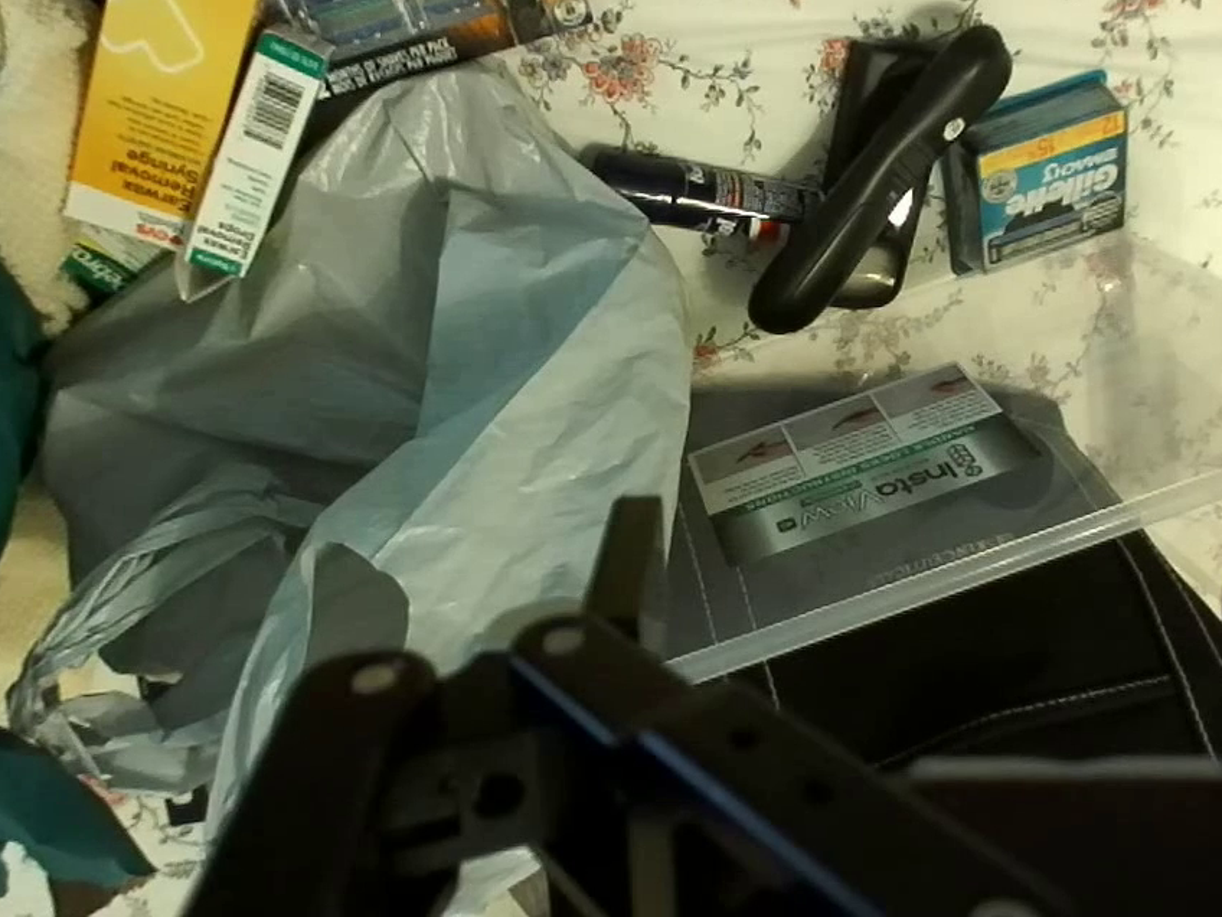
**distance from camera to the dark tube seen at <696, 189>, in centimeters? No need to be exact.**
56 centimeters, roughly.

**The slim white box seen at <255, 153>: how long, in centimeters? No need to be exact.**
About 12 centimeters, I think.

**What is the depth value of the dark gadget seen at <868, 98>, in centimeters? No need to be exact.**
Around 56 centimeters.

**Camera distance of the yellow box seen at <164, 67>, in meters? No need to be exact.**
Somewhere near 0.42 meters.

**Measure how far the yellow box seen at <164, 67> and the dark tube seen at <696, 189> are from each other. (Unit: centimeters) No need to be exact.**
Estimated: 25 centimeters.

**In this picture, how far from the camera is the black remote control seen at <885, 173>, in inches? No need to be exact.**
I'd estimate 22 inches.

